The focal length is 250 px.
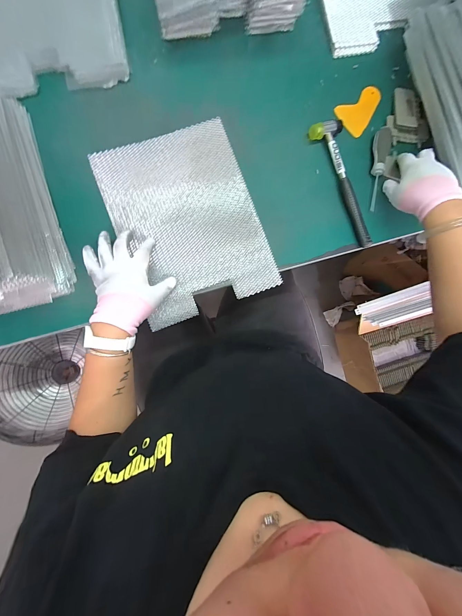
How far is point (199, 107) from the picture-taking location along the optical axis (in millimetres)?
480

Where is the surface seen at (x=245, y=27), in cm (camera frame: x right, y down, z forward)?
(2.7, -53.6, 47.0)

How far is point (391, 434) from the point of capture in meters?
0.229

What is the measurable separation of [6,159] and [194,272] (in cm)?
31.0

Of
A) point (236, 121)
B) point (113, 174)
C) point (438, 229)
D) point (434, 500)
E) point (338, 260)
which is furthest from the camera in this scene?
point (338, 260)

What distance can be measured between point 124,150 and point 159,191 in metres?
0.095

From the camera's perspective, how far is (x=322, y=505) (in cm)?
19.9

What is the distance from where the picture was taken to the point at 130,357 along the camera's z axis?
1.188 ft

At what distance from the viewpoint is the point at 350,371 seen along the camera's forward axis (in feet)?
3.108

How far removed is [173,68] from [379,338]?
97.4 centimetres

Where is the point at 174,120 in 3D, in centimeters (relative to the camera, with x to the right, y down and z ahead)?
(-11.2, -37.0, 48.7)

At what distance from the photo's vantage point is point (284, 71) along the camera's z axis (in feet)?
1.526

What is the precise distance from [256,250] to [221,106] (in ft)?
0.967

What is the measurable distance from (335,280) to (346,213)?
806mm

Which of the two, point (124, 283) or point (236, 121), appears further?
point (236, 121)

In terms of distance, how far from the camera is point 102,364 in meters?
0.342

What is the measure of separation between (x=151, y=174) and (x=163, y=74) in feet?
0.633

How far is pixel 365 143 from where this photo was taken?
47.6cm

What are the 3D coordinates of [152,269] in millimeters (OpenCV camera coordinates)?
(-138, -68, 434)

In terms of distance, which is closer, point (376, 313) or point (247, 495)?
point (247, 495)

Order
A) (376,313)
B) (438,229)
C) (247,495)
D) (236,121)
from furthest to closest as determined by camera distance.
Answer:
(376,313) > (236,121) > (438,229) > (247,495)

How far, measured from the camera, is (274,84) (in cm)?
46.7

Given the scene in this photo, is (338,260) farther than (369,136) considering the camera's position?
Yes
